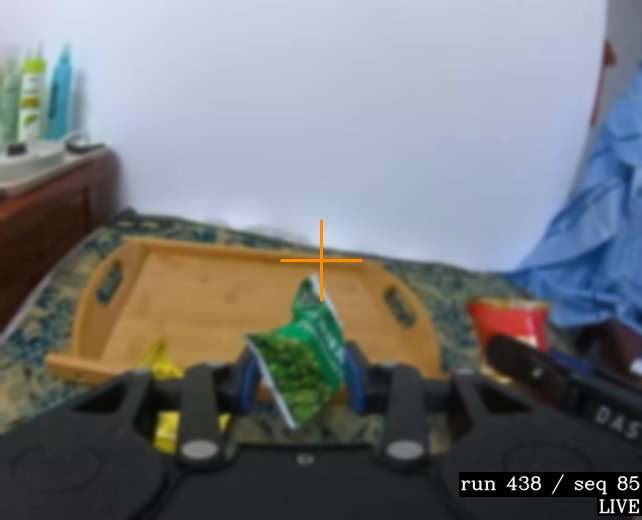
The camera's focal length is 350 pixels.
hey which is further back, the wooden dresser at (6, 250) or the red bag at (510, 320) the wooden dresser
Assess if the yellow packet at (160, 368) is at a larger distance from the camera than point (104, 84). no
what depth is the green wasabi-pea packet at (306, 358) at 135 millimeters
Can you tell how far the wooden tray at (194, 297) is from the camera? 371 millimeters
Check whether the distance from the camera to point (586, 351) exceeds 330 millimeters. yes
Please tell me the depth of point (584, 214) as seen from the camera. 635 millimeters
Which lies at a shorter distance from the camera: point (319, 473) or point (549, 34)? point (319, 473)
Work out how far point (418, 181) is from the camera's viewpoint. 659 millimeters
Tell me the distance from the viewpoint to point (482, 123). 614 millimeters
